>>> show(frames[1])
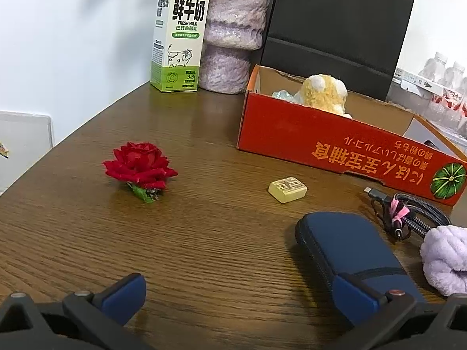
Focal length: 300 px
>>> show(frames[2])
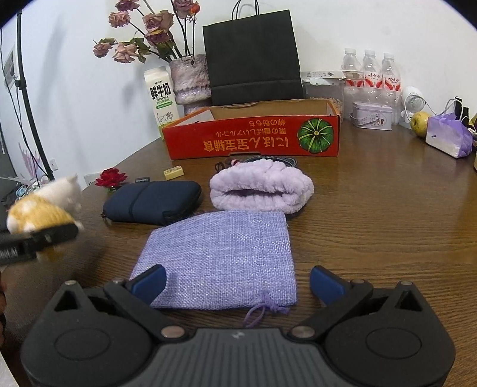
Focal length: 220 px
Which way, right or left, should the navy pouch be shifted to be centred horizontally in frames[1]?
left

